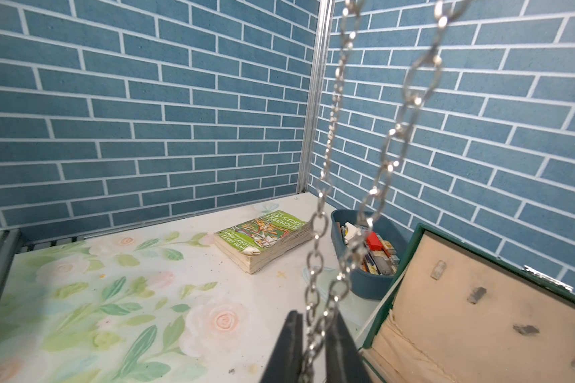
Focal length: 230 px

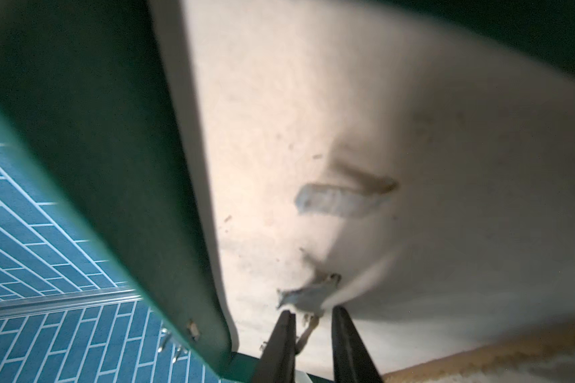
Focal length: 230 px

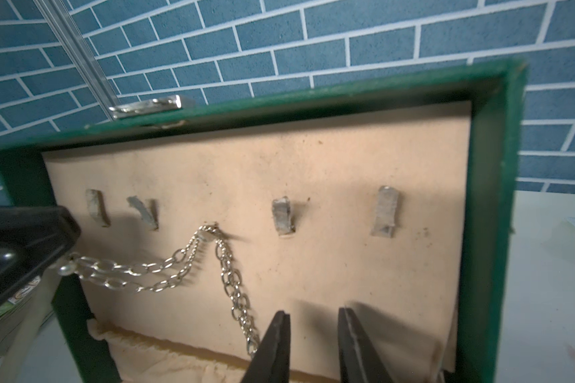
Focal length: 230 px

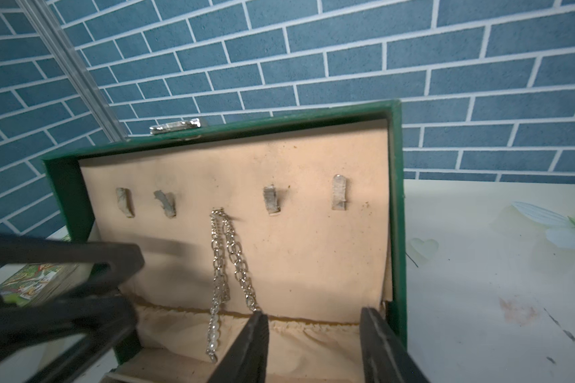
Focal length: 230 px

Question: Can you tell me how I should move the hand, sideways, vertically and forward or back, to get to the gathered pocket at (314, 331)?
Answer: Right 0.3 centimeters / down 5.5 centimeters / forward 3.1 centimeters.

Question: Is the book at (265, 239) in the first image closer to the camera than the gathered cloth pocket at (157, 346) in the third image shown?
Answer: No.

